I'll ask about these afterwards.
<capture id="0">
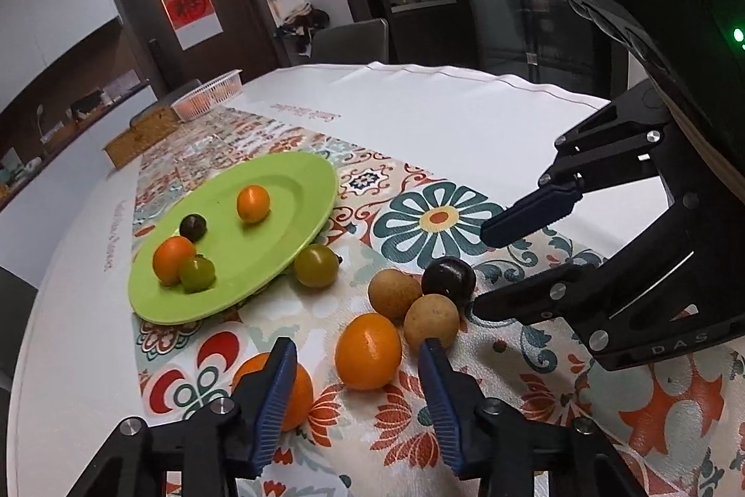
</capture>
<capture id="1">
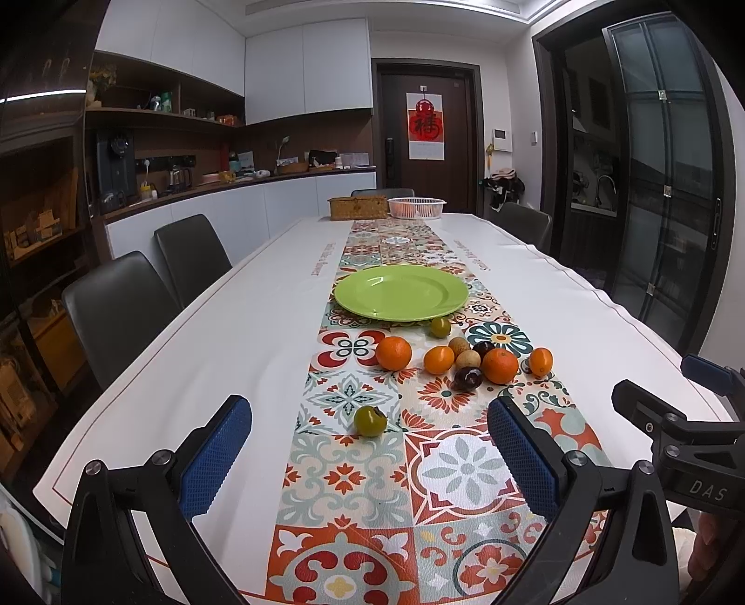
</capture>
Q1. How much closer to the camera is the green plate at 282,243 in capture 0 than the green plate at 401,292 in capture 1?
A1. 25.8 centimeters

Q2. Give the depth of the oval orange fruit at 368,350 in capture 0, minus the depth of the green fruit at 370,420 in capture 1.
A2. -9.0 centimeters

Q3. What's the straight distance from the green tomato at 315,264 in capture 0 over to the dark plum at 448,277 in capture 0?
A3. 8.0 centimeters

